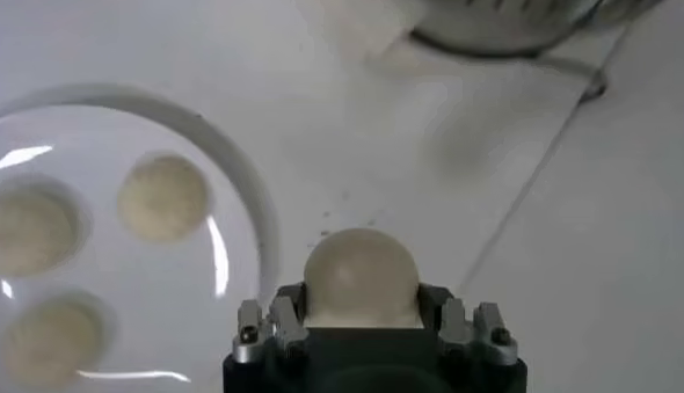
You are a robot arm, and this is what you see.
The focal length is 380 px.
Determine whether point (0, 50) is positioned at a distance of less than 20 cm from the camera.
nope
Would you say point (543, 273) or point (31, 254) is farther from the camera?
point (543, 273)
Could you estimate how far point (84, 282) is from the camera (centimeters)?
42.4 cm
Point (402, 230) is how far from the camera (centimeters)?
50.2 cm
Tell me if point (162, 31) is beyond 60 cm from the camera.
nope
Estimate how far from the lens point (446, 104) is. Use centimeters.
48.4 cm
